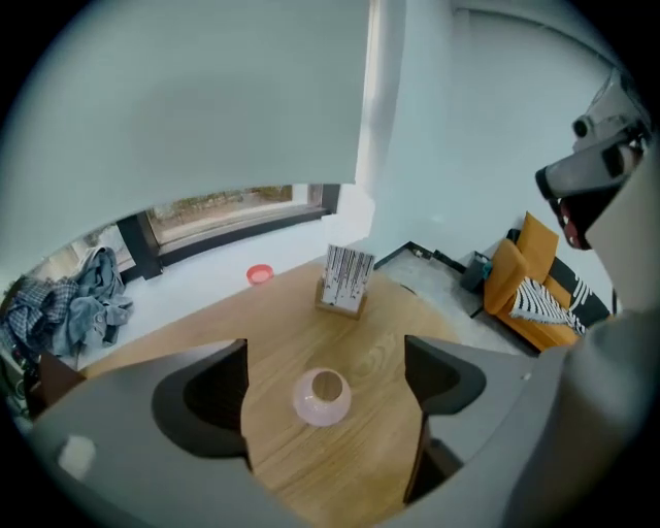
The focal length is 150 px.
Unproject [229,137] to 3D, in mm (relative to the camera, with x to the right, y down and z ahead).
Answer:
(-290, -360, 330)

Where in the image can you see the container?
(321, 399)

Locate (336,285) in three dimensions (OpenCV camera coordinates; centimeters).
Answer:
(1.3, 4.5, 30.6)

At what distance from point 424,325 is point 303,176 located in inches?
23.89

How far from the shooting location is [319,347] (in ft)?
0.844

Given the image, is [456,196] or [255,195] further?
[456,196]

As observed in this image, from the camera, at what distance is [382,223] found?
86.0cm

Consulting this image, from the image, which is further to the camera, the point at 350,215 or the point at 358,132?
the point at 350,215

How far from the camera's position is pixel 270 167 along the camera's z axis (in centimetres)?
45.2

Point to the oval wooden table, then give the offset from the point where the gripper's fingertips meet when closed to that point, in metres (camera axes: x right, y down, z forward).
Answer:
[381, 339], offset (0.091, 0.098, 0.167)

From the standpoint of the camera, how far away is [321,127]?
0.474 meters

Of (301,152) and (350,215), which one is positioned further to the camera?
(350,215)

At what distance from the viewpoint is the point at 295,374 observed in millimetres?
213

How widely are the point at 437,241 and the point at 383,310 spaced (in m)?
1.478

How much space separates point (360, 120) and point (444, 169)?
1050mm

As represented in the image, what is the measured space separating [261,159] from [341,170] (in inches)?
13.81

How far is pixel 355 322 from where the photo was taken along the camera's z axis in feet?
1.010

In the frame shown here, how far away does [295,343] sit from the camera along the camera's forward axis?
258mm

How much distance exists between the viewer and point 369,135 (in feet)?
1.921
